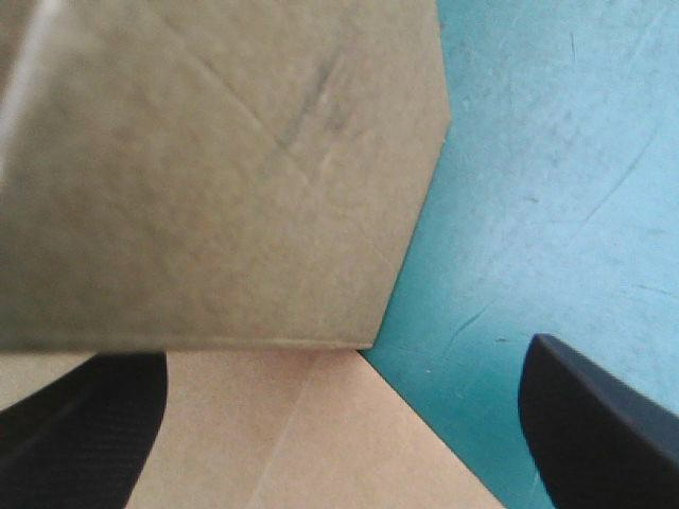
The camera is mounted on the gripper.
| depth to the point at column 538, row 192 | 8.2 inches |
| the point at column 419, row 405 depth from viewpoint | 8.0 inches |
| 3D distance between the point at column 542, row 45 and the point at column 494, row 455 | 6.4 inches |
| the point at column 276, row 413 distance from viewpoint | 8.5 inches |
| distance the point at column 256, row 360 to the point at column 656, row 299 | 6.1 inches |
| range to the point at column 542, row 45 | 8.6 inches |
| measured depth of the point at column 656, row 299 | 7.5 inches |
| distance from camera to the point at column 256, row 360 | 8.7 inches |
